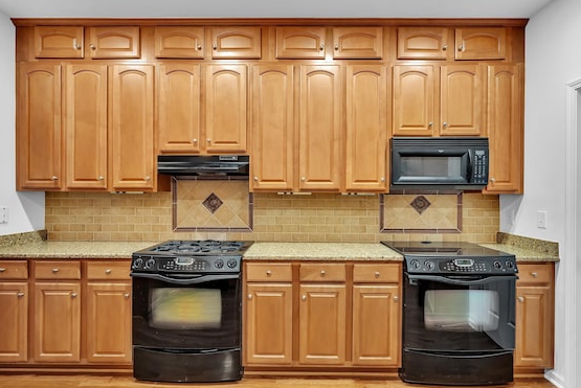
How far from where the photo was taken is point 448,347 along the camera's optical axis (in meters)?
2.75

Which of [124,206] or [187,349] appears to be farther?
[124,206]

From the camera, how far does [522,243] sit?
3.12 m

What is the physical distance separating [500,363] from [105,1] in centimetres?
378

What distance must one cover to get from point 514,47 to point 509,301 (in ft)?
6.44

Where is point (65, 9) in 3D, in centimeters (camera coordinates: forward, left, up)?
(302, 168, 138)

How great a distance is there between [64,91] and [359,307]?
9.22ft

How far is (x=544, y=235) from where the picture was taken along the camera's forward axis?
9.51ft

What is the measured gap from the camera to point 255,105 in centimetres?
315

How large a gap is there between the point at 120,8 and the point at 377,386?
3306 mm

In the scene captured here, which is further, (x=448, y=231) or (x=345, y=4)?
(x=448, y=231)

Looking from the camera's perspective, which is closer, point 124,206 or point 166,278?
point 166,278

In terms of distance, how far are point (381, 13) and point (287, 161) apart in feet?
4.36

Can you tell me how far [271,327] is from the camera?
2.84m

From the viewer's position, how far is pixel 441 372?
2746 millimetres

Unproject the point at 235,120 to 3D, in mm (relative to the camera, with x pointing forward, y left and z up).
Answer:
(3150, 435, 575)

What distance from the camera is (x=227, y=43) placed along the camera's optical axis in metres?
3.18

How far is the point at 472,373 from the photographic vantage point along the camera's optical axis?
108 inches

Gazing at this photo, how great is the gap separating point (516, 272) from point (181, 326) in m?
2.36

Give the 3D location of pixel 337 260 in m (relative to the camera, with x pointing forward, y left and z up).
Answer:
(2.85, -0.34, -0.48)

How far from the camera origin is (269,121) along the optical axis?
315 centimetres
